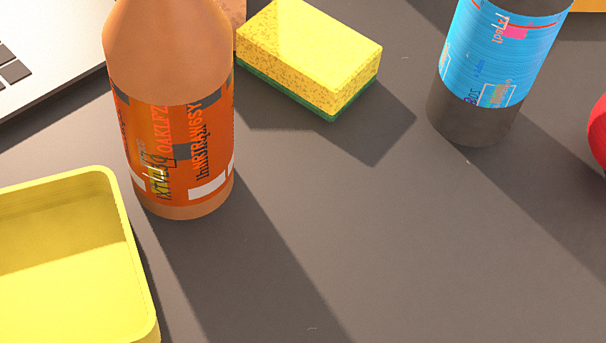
Prompt: Which object lies further away from the lens, the spot at (309, 141) or the spot at (136, 154)? Answer in a sentence.
Response: Between the spot at (309, 141) and the spot at (136, 154), the one lying at greater depth is the spot at (309, 141).

Prompt: Which would the camera see as farther away: the spot at (164, 18) or the spot at (334, 108)? Answer in a sentence.
Response: Between the spot at (334, 108) and the spot at (164, 18), the one that lies farther from the camera is the spot at (334, 108).

Prompt: Is it the spot at (256, 101) or the spot at (542, 283) that's closer to the camera? Answer in a sentence.
Response: Comparing how far the spot at (256, 101) and the spot at (542, 283) are from the camera, the nearer is the spot at (542, 283).

Prompt: Report the depth value at the spot at (460, 138). No need to be exact. Answer in a sentence.
Response: The depth of the spot at (460, 138) is 18 inches.

Prompt: So how far away from us is the sponge at (308, 56) in this picture? No need to be exact. Answer in a sentence.
Response: The camera sees the sponge at (308, 56) at a depth of 18 inches.

Prompt: What is the Euclidean distance between the spot at (164, 18) and the sponge at (308, 56)? No need to be exact. Answer in a sentence.
Response: Taking depth into account, the spot at (164, 18) and the sponge at (308, 56) are 7 inches apart.

